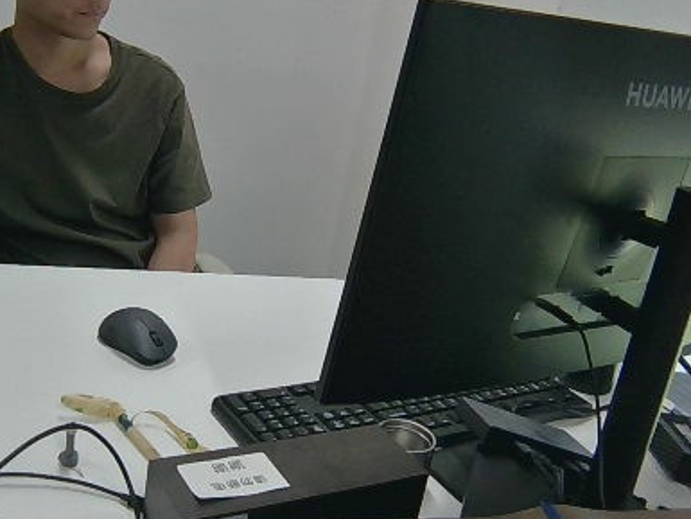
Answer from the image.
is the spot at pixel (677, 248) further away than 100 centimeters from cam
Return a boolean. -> false
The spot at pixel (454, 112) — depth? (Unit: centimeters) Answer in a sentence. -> Measured from the camera, the spot at pixel (454, 112) is 58.7 centimeters away.
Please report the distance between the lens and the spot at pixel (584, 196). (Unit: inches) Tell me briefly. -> The spot at pixel (584, 196) sits 27.5 inches from the camera.
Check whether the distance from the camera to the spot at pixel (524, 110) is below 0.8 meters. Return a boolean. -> true
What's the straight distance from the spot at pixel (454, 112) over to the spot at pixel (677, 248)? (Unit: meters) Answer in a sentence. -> Measured in 3D, the distance from the spot at pixel (454, 112) to the spot at pixel (677, 248) is 0.233 meters.
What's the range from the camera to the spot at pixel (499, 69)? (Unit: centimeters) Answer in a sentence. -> The range from the camera to the spot at pixel (499, 69) is 59.2 centimeters.
